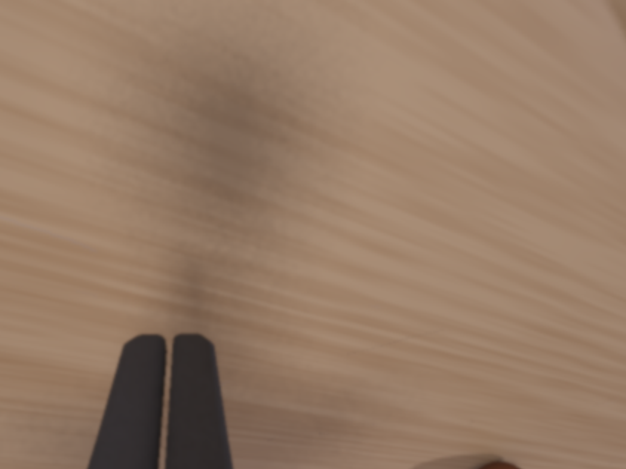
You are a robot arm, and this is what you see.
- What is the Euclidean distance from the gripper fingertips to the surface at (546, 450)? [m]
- 0.406 m
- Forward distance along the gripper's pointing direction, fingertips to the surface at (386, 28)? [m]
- 0.070 m
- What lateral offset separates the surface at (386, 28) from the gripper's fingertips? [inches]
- 1.8 in to the right
